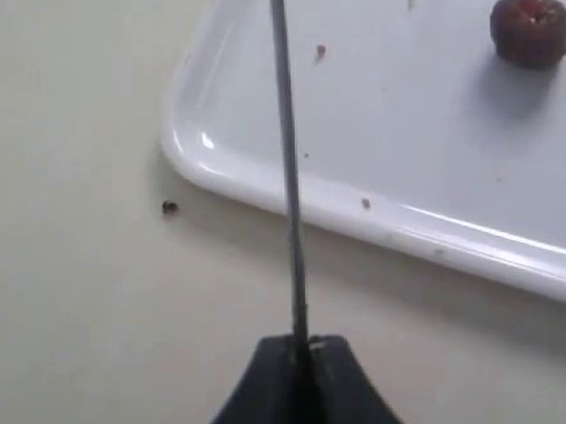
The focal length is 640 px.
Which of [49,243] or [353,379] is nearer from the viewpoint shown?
[353,379]

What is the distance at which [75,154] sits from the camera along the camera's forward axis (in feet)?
0.858

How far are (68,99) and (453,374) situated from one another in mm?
189

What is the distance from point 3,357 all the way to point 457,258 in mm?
168

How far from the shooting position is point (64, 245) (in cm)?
25.0

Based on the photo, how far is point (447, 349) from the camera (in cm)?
20.1

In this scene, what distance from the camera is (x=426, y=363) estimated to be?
20.1 centimetres

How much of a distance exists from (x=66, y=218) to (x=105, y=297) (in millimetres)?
38

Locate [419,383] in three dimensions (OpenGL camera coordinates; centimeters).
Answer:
(4.3, -5.4, -20.0)

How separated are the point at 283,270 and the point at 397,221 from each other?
44 millimetres

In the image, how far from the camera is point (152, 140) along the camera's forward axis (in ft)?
0.835

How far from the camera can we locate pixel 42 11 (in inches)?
11.50

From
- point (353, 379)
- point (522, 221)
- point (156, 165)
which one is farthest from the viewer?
point (156, 165)

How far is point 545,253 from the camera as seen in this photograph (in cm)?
19.9

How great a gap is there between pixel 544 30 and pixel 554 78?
0.066 feet

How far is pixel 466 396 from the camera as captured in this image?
0.641ft

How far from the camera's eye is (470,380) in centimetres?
19.7

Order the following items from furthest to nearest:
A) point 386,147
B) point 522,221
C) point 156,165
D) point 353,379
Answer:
point 156,165, point 386,147, point 522,221, point 353,379

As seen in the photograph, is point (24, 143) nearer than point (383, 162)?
No

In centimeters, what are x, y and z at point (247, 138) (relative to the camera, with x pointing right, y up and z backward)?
(-1.3, 2.8, -24.2)

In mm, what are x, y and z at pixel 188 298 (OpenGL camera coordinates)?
(-34, -31, -229)

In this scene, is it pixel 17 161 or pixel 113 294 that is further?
pixel 17 161

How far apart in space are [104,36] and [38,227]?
0.285 ft
